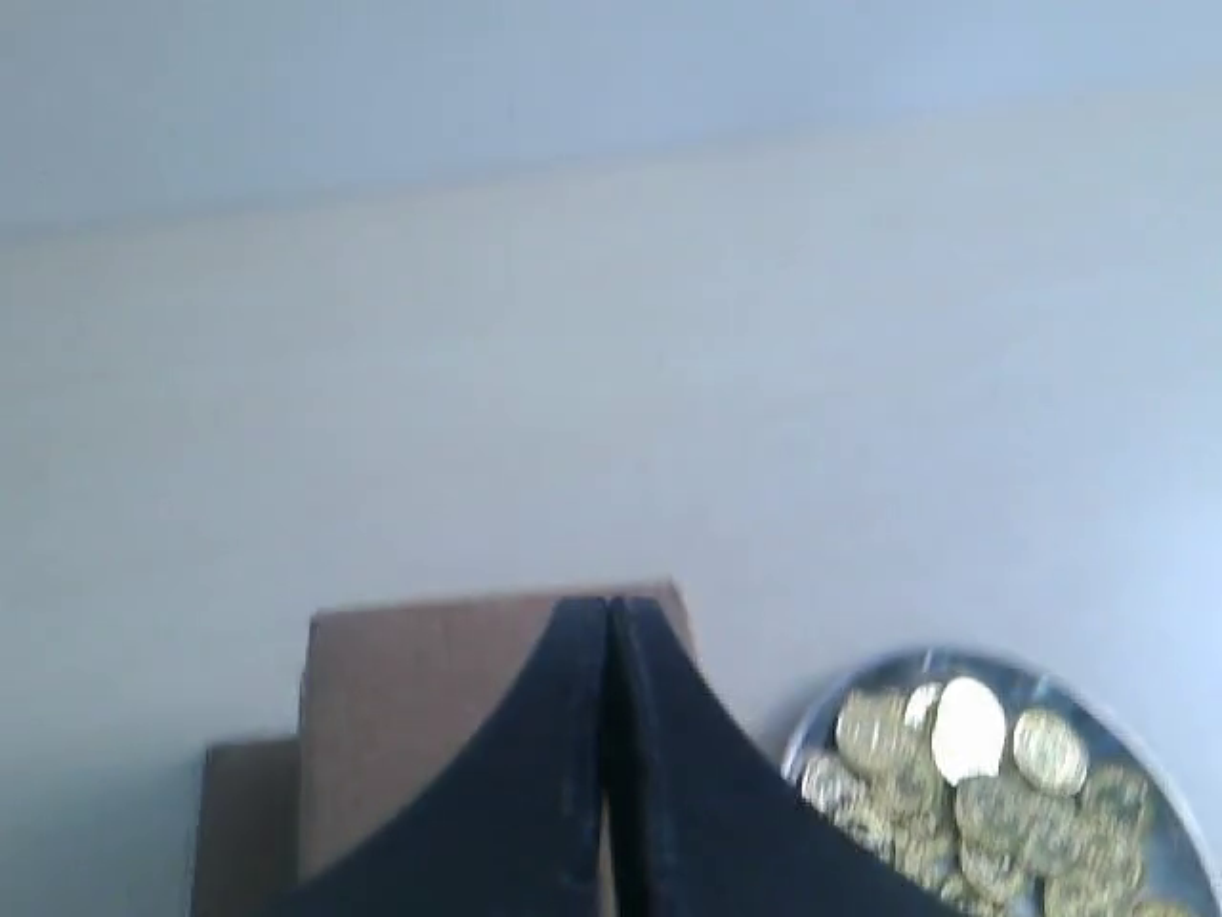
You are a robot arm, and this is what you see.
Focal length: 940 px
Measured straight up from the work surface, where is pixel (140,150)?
It's 5.4 cm up.

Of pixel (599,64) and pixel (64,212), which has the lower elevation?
Pixel (64,212) is lower.

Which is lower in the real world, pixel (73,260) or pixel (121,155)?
It's pixel (73,260).

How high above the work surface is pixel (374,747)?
It's 10.7 cm up.

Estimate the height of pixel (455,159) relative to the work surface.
Its height is 2.1 cm.

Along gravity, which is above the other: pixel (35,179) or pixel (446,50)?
It's pixel (446,50).

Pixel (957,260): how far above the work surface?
Its height is 0.0 cm.

